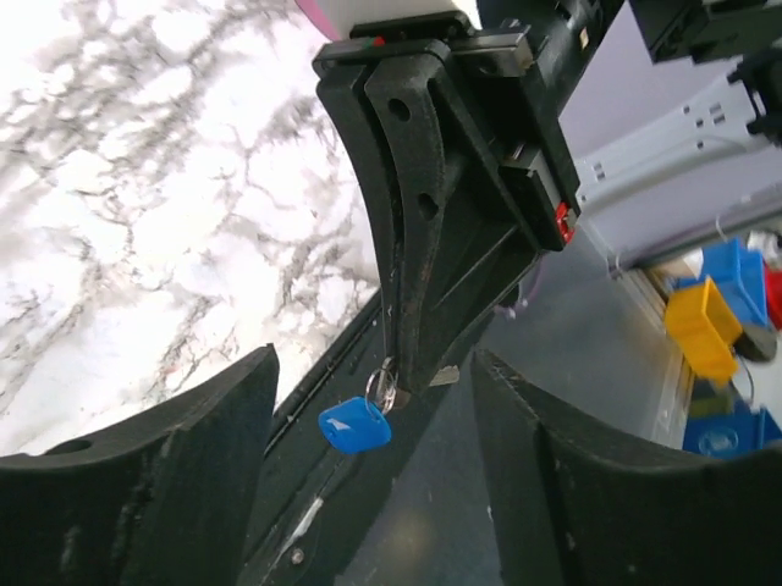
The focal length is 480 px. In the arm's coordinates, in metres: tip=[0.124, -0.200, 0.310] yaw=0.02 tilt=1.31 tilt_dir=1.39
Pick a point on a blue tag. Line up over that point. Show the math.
Blue tag: pixel (354, 426)
Spot straight below the gripper: (164, 434)
Error right in the picture ≈ 0.019 m
Error up in the picture ≈ -0.015 m
Picture right, in the arm's axes = (cos(yaw), sin(yaw)) = (cos(0.02), sin(0.02)) = (1.000, 0.020)
Picture up, in the arm's axes = (-sin(yaw), cos(yaw)) = (-0.020, 1.000)
Move = error right × picture right + error up × picture up = 0.019 × (1.000, 0.020) + (-0.015) × (-0.020, 1.000) = (0.019, -0.015) m
Target = tip + move = (0.124, -0.200) + (0.019, -0.015) = (0.143, -0.215) m
Distance to move = √(0.019² + (-0.015)²) = 0.024 m
Already lined up (within 0.02 m)? 0.024 ≥ 0.02, so no
